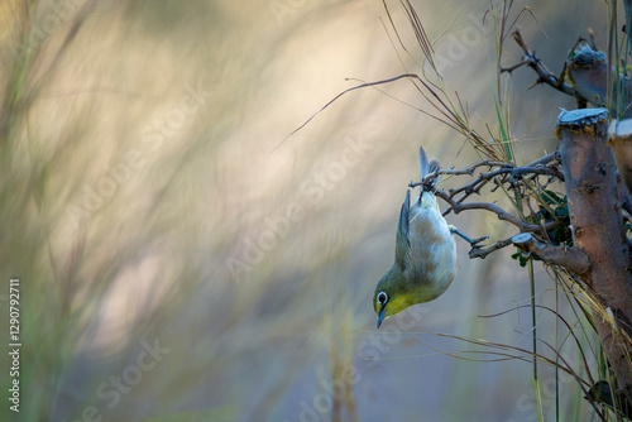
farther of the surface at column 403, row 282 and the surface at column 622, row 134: surface at column 403, row 282
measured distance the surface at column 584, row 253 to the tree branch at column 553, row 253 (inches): 1.1
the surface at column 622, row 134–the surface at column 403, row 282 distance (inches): 14.6
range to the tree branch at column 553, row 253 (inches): 25.5
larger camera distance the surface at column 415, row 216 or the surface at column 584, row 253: surface at column 415, row 216
